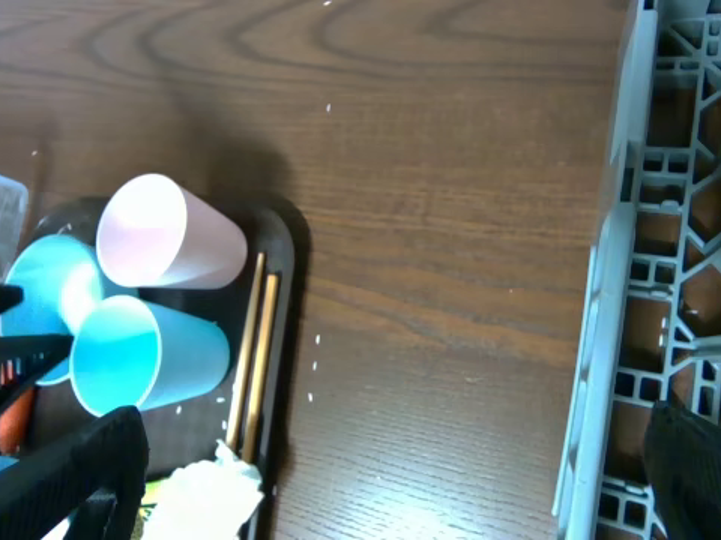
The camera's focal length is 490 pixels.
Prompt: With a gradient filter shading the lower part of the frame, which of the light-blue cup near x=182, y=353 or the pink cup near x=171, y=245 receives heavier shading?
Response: The light-blue cup.

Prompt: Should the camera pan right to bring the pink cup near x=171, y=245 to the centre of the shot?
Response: No.

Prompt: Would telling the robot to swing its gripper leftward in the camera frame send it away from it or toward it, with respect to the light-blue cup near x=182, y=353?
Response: Toward it.

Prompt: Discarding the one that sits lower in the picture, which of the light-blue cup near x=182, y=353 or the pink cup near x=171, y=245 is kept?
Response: The pink cup.

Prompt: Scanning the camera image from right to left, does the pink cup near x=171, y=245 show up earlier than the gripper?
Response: No.

